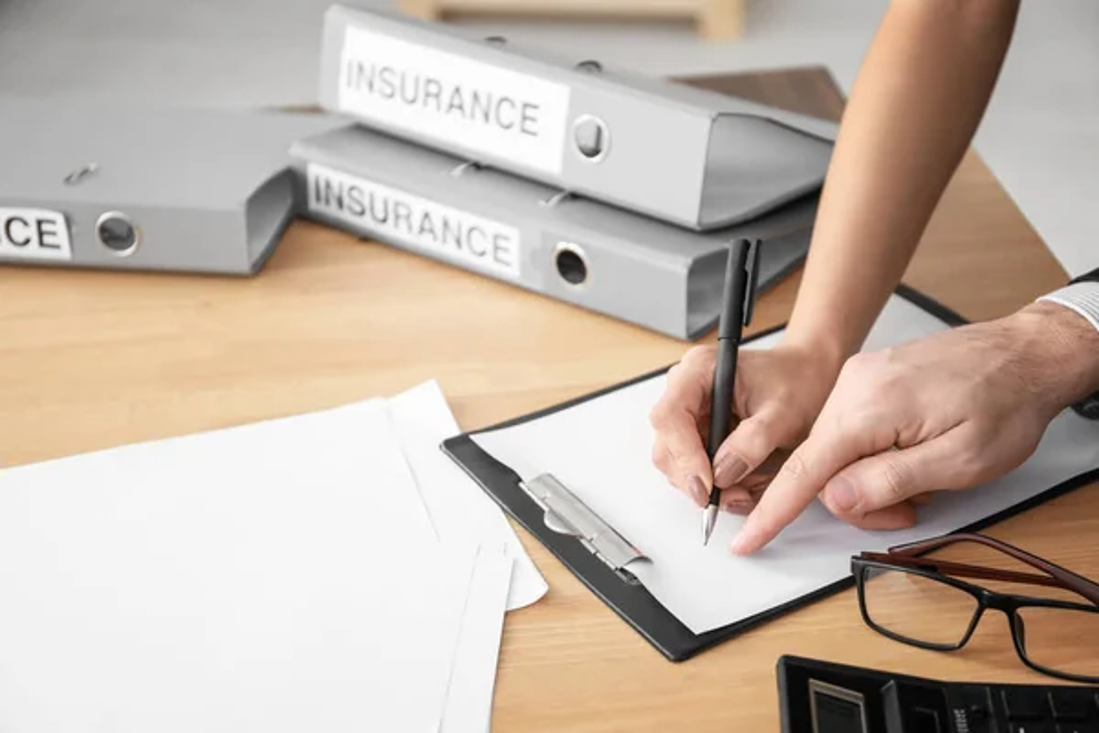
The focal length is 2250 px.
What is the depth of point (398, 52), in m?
1.302
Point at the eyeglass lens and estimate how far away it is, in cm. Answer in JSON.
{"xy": [918, 607], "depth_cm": 103.8}
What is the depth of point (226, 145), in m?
1.351
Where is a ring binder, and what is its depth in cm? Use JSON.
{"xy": [537, 231], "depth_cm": 125.9}
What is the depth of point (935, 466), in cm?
106.4
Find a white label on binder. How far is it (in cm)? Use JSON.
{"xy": [453, 99], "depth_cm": 129.3}
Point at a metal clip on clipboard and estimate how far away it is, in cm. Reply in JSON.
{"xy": [583, 525], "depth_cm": 107.8}
